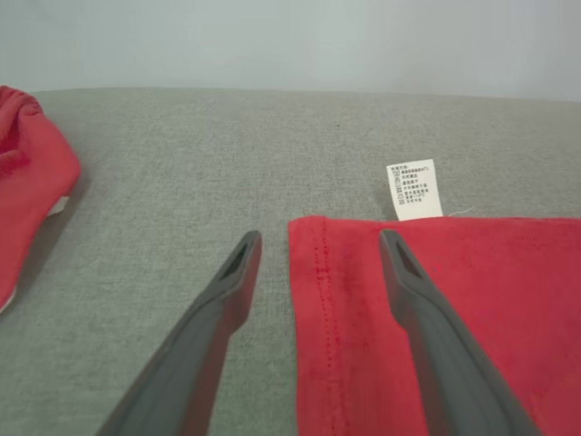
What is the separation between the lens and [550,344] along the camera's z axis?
11.1 centimetres

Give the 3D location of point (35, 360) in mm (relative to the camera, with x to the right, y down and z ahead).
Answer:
(-99, 55, 119)

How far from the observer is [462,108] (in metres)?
0.252

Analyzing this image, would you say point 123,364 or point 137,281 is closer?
point 123,364

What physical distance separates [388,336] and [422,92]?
39.0 centimetres

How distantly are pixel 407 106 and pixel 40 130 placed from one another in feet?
0.858

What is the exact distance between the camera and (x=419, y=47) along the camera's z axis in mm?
356

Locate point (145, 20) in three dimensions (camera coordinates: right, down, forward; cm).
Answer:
(-16.6, -22.6, 33.8)

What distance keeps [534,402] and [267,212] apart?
5.48 inches

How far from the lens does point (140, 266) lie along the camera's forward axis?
0.471 ft

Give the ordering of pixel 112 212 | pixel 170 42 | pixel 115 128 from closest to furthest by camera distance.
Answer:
pixel 112 212 → pixel 115 128 → pixel 170 42

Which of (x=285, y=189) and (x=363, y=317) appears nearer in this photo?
(x=363, y=317)

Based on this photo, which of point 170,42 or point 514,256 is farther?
point 170,42

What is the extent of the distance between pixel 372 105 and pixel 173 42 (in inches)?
10.35

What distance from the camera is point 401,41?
0.351m

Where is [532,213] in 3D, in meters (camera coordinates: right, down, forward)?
(0.142, -0.002, 0.161)

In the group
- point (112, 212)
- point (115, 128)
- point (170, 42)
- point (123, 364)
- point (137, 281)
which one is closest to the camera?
point (123, 364)

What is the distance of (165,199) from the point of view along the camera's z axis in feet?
0.558

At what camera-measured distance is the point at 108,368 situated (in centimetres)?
11.7

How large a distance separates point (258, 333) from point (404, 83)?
0.394 m

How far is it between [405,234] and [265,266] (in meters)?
0.071

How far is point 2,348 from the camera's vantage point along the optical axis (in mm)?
122

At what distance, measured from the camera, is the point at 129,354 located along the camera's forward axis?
0.119m
